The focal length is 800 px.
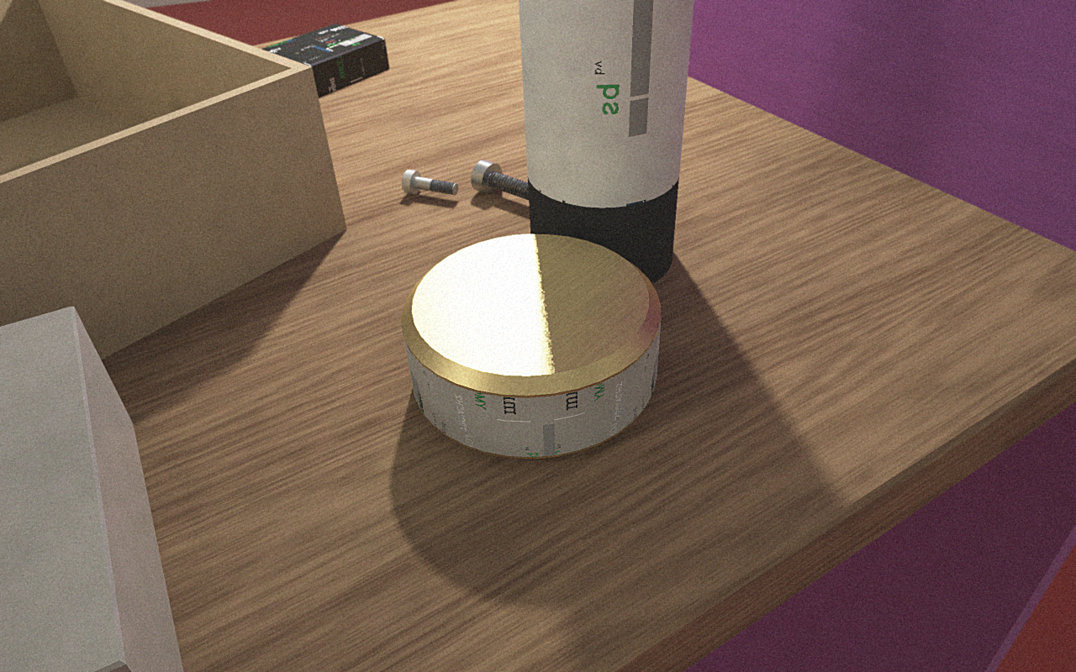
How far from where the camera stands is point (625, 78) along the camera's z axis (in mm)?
264

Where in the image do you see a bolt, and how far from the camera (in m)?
(419, 183), 0.383 m

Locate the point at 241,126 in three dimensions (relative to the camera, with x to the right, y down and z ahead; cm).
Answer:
(-11.3, -8.0, 30.6)

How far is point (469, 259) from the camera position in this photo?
0.280 m

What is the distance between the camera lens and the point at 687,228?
0.356m

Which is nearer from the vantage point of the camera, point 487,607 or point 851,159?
point 487,607

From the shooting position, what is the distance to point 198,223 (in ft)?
1.011

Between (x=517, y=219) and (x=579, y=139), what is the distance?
9.3 centimetres

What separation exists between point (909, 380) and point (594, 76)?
14.8 cm

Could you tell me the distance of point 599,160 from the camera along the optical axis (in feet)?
0.927

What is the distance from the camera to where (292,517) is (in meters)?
0.239

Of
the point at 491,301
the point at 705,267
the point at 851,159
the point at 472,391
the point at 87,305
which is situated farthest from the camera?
the point at 851,159

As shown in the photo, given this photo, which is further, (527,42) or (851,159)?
(851,159)

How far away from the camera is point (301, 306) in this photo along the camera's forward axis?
0.322m

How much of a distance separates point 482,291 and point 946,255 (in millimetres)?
200

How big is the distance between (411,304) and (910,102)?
10.18 inches

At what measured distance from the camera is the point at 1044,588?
42.5 cm

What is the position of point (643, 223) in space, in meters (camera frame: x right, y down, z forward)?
(0.040, -0.042, 0.303)
